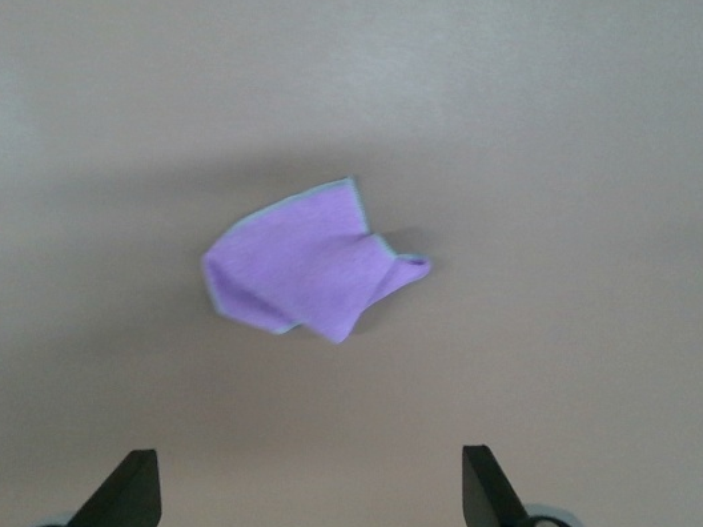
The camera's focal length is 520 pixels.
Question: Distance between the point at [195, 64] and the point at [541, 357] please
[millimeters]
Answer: 407

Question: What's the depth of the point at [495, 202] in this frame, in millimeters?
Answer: 454

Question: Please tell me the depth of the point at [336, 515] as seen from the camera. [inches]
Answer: 21.3

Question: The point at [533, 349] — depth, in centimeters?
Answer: 49.4

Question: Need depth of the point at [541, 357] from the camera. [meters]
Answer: 0.496

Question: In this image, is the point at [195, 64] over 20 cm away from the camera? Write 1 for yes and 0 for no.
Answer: 1

